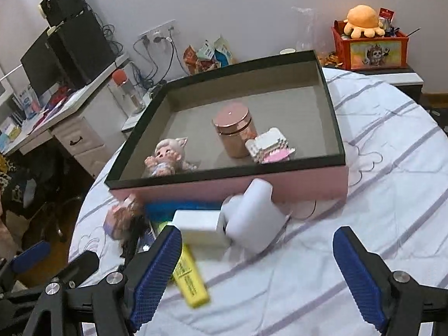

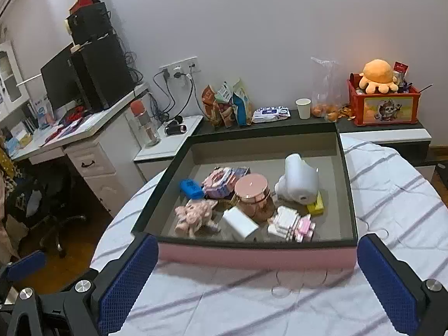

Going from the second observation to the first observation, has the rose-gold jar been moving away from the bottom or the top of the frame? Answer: The bottom.
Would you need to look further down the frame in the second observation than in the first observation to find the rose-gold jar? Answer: Yes.
